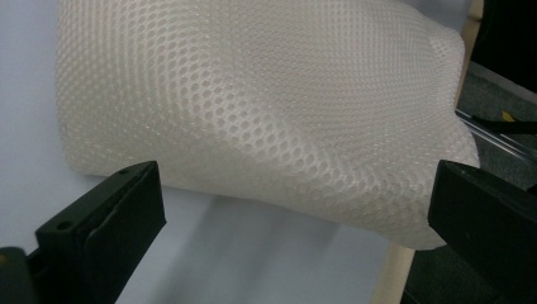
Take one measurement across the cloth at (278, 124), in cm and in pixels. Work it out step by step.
Real span ≈ 22.3 cm
Opposite edges: (60, 124), (461, 124)
Span in pixels = 461 - 60 = 401 px
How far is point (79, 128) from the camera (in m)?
0.124
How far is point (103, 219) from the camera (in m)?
0.062
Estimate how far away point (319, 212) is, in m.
0.121
